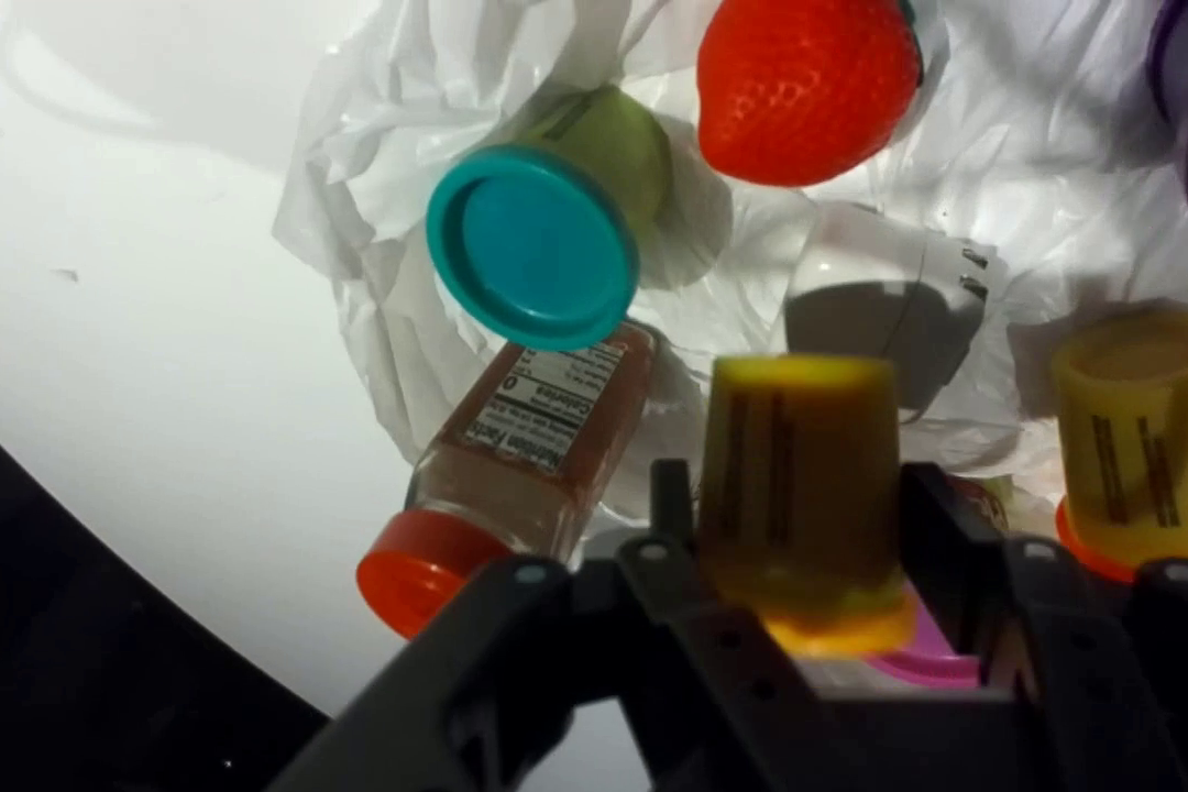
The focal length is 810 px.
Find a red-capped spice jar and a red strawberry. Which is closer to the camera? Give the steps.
Red-capped spice jar: at (526, 452), depth ≈ 21.0 cm
Red strawberry: at (806, 88), depth ≈ 15.5 cm
Comparison: 15.5 < 21.0
Closer to the camera: red strawberry
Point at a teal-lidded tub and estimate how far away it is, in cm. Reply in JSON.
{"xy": [537, 241], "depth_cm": 18.6}
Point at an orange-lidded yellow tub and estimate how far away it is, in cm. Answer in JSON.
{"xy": [1165, 440], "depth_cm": 17.9}
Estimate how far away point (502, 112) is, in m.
0.174
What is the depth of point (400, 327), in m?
0.250
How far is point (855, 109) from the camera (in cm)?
15.8
